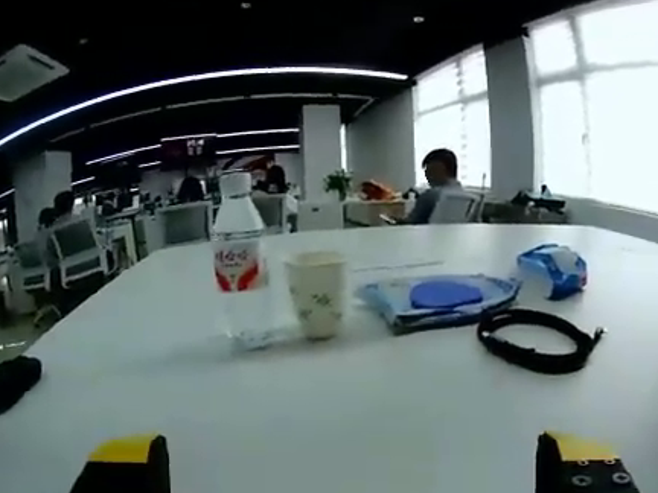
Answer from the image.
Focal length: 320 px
The white paper cup is approximately 56mm in width.
The range from the camera to the blue tissue pack near column 553, row 262 is 454mm.
